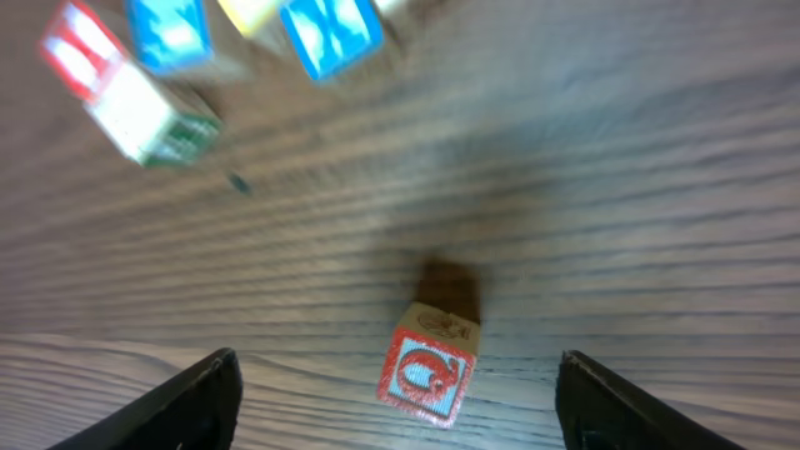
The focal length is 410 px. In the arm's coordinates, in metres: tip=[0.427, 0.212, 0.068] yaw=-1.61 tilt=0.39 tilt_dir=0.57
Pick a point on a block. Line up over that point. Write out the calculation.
Block: at (431, 356)
Where the gripper would land: (438, 289)
Error right in the image ≈ 0.003 m
Error up in the image ≈ -0.015 m
Image right, in the arm's axes = (cos(yaw), sin(yaw)) = (cos(-1.61), sin(-1.61)) = (-0.039, -0.999)
Image up, in the arm's axes = (-sin(yaw), cos(yaw)) = (0.999, -0.039)
Move = error right × image right + error up × image up = 0.003 × (-0.039, -0.999) + (-0.015) × (0.999, -0.039) = (-0.015, -0.002) m
Target = tip + move = (0.427, 0.212) + (-0.015, -0.002) = (0.412, 0.210) m
Distance to move = √((-0.015)² + (-0.002)²) = 0.015 m
Already lined up (within 0.02 m)? 0.015 < 0.02, so yes
